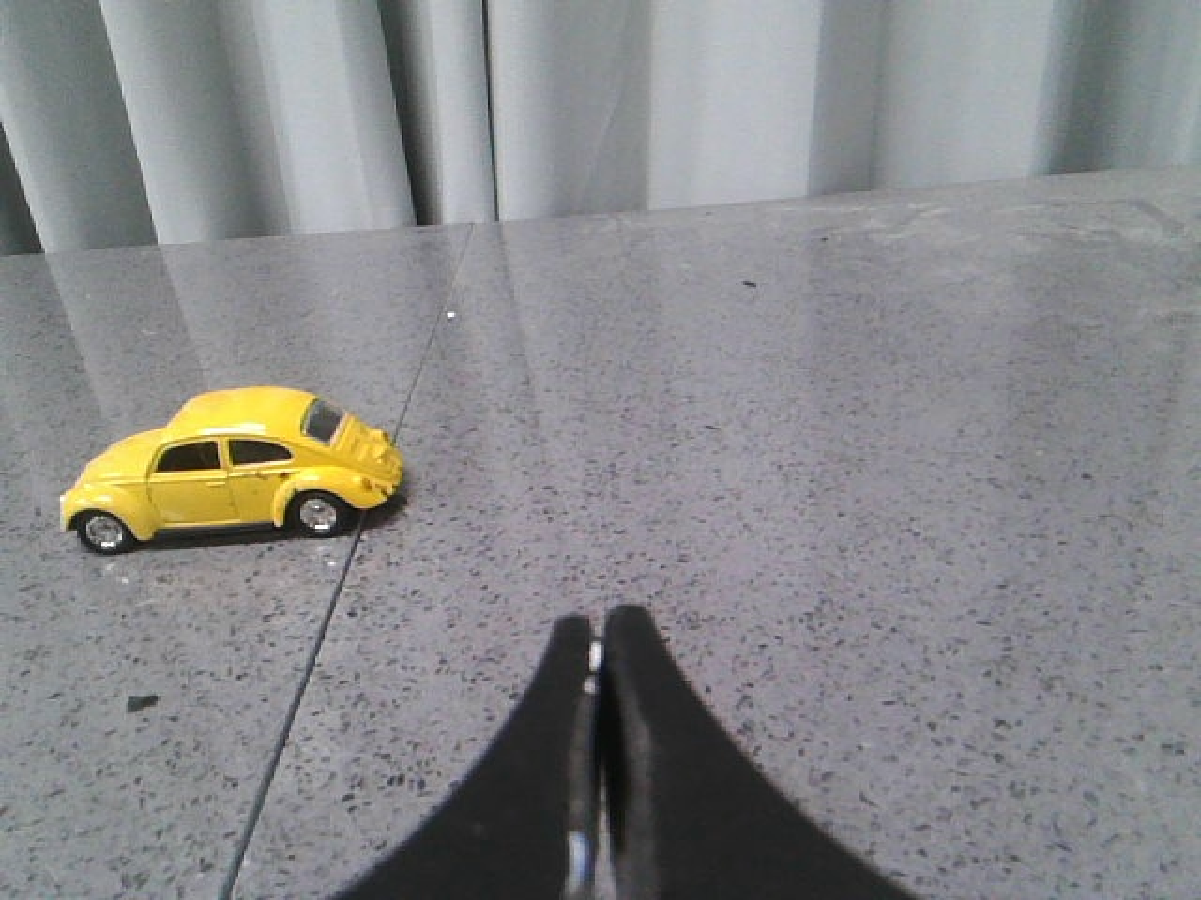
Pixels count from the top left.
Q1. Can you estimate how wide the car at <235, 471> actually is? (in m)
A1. ~0.046 meters

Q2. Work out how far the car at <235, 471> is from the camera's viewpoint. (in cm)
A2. ~29.3 centimeters

